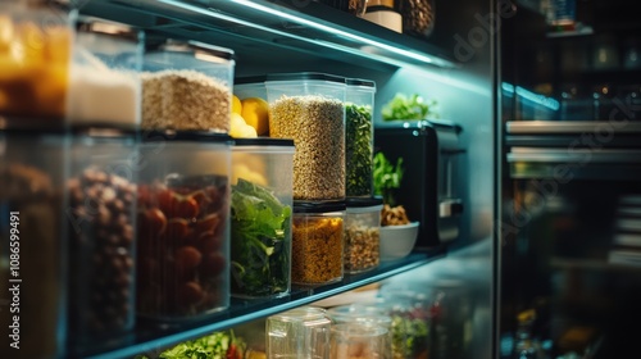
> Tell me how far into the scene the food storage bin at pixel x=100, y=236 sits, measured from the camera. Report lengths in centimetres.
90.2 cm
> Which spans more at its longest, the container of dried beans at pixel x=183, y=225 or the salad greens at pixel x=259, y=241?
The container of dried beans
> How wide does the hand have to open to take the container of dried beans at pixel x=183, y=225? Report lengths in centimetres.
9.0 cm
> How far away from the viewer does the salad greens at pixel x=259, y=241 sit? Report lengths in centimetres.
110.3 cm
